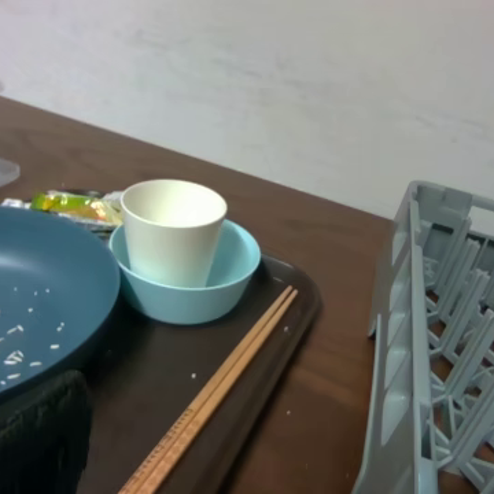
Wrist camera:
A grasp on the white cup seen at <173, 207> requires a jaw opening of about seven centimetres.
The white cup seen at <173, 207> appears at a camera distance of thirty-five centimetres.
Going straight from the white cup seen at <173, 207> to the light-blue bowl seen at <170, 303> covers eight centimetres.
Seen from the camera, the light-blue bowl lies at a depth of thirty-three centimetres.
